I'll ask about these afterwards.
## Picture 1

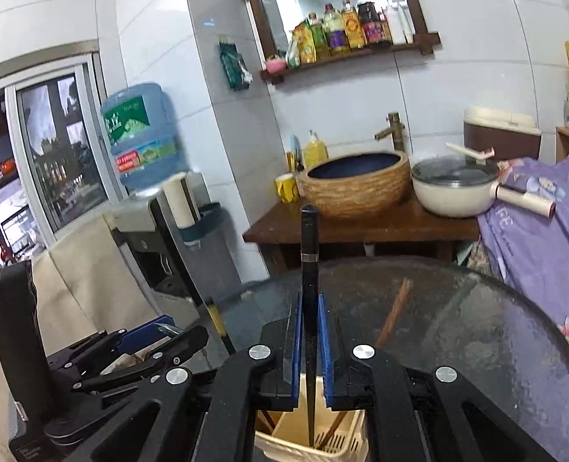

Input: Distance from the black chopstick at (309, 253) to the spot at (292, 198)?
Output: approx. 1068 mm
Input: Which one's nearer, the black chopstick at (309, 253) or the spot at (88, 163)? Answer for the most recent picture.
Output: the black chopstick at (309, 253)
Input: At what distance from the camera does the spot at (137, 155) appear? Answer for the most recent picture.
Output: approx. 827 mm
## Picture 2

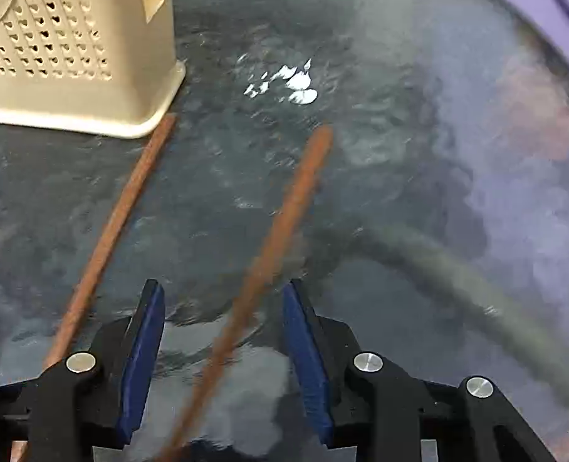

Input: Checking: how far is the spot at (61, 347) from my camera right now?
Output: approx. 120 mm
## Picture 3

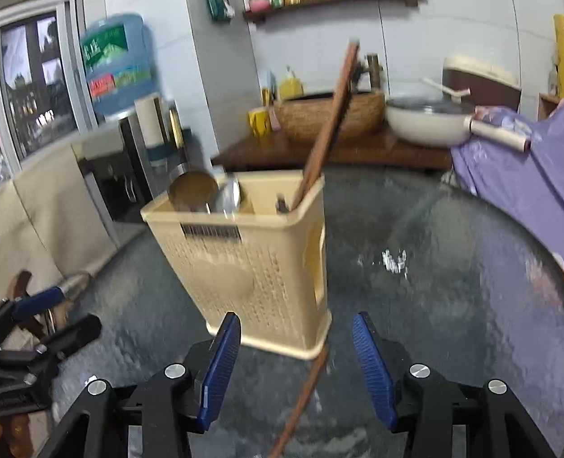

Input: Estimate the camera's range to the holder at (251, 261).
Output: approx. 190 mm
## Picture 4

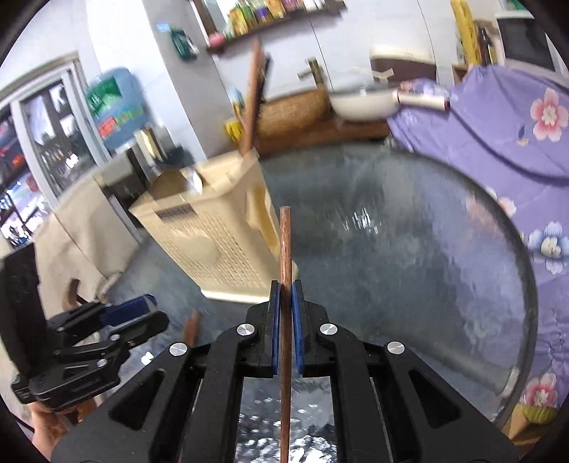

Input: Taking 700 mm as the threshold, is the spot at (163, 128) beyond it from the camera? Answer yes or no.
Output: yes
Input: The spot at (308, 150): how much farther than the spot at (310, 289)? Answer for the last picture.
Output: approx. 361 mm
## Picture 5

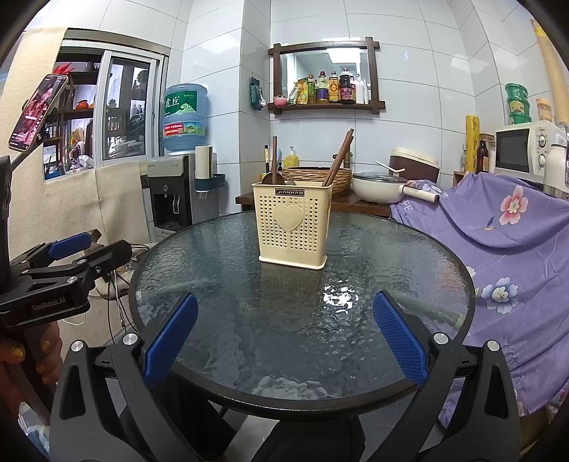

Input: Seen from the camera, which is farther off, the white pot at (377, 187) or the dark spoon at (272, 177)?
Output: the white pot
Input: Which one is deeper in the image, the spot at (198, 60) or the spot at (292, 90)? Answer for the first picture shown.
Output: the spot at (292, 90)
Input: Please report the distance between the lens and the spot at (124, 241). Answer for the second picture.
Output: approx. 150 mm
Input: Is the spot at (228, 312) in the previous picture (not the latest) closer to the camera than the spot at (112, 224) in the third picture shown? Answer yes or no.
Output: yes
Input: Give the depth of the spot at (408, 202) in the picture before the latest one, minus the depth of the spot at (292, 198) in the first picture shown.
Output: -866 mm
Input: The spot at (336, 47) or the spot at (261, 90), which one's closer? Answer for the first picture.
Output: the spot at (336, 47)
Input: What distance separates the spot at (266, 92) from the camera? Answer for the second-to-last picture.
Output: approx. 1044 mm
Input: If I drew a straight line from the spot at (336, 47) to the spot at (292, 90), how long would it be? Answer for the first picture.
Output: approx. 303 mm
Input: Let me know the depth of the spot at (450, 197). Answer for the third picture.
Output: approx. 451 mm
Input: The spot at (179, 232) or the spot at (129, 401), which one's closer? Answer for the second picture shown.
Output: the spot at (129, 401)
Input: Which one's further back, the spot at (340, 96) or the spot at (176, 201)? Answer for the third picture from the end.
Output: the spot at (176, 201)
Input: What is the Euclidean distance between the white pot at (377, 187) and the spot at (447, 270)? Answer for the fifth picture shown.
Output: approx. 604 mm
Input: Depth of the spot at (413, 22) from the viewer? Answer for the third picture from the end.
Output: approx. 780 mm
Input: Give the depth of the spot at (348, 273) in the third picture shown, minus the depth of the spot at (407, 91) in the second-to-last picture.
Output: -199 mm
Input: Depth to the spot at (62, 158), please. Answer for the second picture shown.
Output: approx. 168 mm
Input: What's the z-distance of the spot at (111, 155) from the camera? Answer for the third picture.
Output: approx. 836 mm
